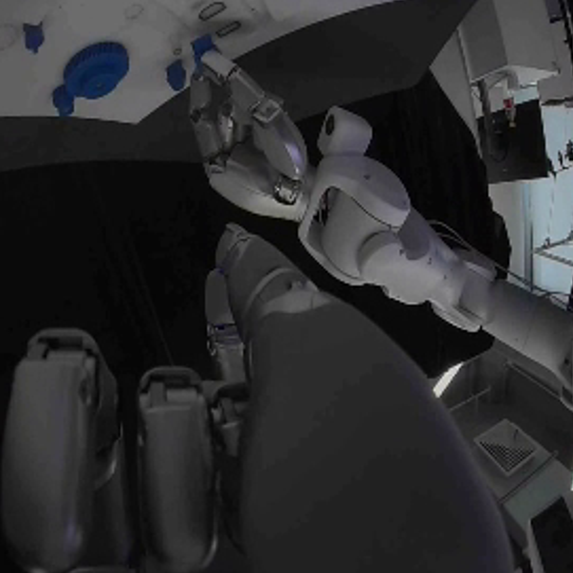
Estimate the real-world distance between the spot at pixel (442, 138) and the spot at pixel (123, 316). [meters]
1.45 m.

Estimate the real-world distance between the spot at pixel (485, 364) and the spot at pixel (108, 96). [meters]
3.34 m.

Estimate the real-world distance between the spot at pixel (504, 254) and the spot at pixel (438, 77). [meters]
0.83 m.

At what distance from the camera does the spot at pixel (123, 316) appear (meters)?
0.67 m.

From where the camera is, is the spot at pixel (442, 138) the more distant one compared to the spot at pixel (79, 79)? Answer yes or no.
Yes.

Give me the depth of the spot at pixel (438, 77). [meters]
1.26 m.

